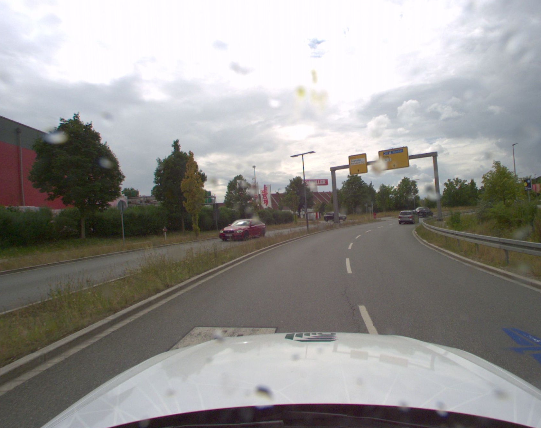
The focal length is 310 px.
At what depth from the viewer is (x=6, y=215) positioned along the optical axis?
20.0m

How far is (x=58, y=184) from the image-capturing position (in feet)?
76.5

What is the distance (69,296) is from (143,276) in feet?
6.95

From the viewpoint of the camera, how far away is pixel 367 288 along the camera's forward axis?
6323mm

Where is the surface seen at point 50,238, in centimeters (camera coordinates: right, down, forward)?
(-1572, 178, 2471)

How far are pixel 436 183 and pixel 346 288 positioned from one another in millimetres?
27191

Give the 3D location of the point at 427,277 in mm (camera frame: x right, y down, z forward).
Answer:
(3797, 1503, 7077)

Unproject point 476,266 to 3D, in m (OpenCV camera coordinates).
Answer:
(6.05, 1.51, 8.46)

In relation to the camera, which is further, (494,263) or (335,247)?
(335,247)

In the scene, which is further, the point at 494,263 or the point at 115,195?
the point at 115,195

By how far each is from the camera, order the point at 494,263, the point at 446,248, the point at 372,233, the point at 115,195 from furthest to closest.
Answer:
the point at 115,195
the point at 372,233
the point at 446,248
the point at 494,263

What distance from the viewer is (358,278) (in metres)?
7.33

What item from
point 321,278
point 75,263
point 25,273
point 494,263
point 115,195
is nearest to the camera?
point 321,278

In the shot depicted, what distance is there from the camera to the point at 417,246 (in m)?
14.1

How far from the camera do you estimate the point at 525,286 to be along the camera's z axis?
5.94 meters

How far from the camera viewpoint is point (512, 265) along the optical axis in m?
7.76

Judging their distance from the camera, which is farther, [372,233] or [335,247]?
[372,233]

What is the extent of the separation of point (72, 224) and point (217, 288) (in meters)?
22.9

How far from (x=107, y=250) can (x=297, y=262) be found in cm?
1010

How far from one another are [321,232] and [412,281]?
752 inches

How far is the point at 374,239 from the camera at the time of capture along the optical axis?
1810cm

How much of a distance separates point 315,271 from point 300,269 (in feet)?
2.23

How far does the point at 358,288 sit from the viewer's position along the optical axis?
635 cm
